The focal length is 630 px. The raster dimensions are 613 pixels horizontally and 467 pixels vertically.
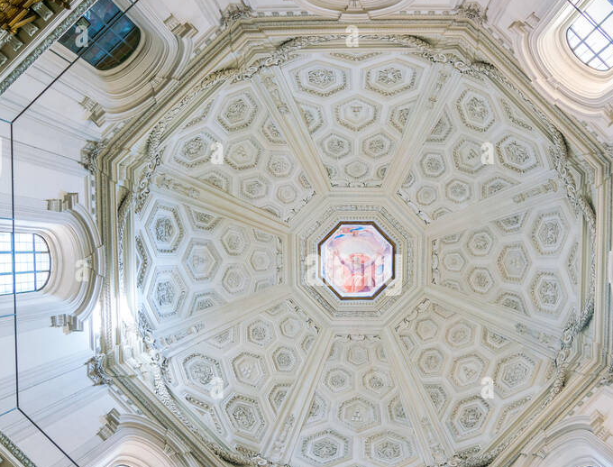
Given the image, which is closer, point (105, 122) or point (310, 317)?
point (105, 122)

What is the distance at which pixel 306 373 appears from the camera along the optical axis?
24241 millimetres

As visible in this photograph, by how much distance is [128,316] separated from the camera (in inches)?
774

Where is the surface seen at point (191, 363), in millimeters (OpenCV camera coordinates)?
(-4103, 4716, 22390)

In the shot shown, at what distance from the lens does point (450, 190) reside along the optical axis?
24762mm

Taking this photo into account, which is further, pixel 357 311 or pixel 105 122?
pixel 357 311

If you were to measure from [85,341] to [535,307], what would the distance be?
48.3ft

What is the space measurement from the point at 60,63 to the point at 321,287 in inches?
550

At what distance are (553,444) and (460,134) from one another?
11.7 m

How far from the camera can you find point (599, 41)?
14773 mm

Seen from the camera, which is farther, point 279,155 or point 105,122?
point 279,155

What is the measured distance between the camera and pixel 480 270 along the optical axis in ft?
79.4

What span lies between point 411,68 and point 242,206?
322 inches

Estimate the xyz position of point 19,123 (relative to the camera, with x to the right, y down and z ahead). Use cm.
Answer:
(-605, -224, 1418)

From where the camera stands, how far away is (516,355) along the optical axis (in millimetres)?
21593

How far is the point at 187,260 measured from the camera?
23.6 meters

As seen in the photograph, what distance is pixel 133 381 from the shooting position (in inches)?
727

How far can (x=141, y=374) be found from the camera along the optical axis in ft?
63.2

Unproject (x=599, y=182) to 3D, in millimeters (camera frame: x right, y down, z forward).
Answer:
(8224, -1409, 17334)

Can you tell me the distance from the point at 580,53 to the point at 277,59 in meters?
8.13

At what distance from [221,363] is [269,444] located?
12.1 ft
